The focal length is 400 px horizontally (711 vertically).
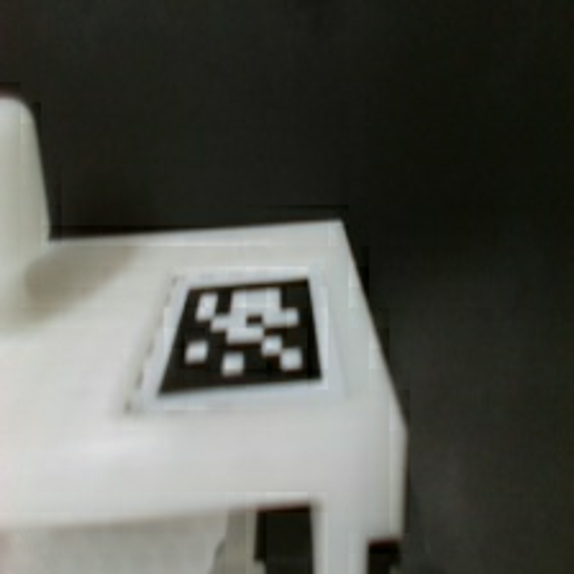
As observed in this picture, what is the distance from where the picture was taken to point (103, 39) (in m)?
0.078
